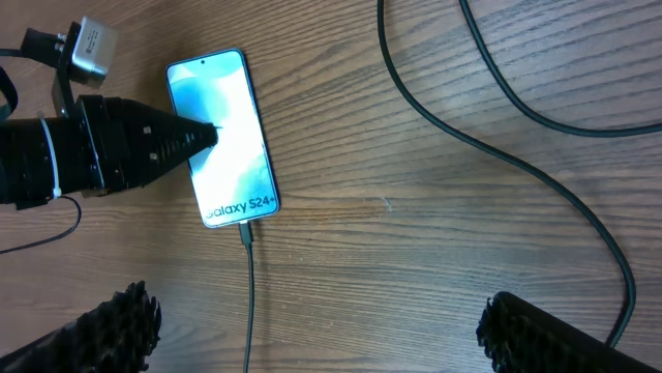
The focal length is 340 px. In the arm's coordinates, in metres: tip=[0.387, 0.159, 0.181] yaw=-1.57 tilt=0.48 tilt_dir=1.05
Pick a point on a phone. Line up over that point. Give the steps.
Phone: pixel (210, 87)
Where the gripper would land: (428, 186)
Error right in the image ≈ -0.206 m
Error up in the image ≈ 0.082 m
Image right, in the arm's axes = (cos(yaw), sin(yaw)) = (cos(-1.57), sin(-1.57)) = (0.001, -1.000)
Image up, in the arm's axes = (-sin(yaw), cos(yaw)) = (1.000, 0.001)
Move = error right × image right + error up × image up = -0.206 × (0.001, -1.000) + 0.082 × (1.000, 0.001) = (0.082, 0.206) m
Target = tip + move = (0.387, 0.159) + (0.082, 0.206) = (0.469, 0.365) m
Distance to move = √(0.082² + 0.206²) = 0.222 m
Lined up already (within 0.02 m)? 0.222 ≥ 0.02, so no
